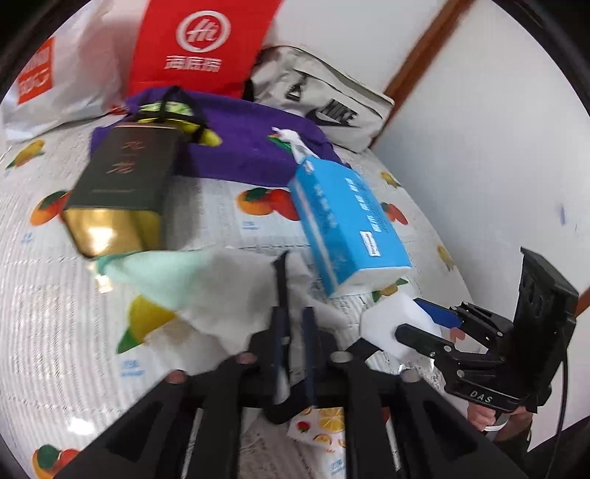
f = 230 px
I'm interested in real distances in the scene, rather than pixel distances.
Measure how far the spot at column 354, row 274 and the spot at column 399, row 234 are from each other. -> ~9.0 inches
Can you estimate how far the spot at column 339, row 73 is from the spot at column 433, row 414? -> ~21.0 inches
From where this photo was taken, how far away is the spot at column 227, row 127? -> ~12.7 inches
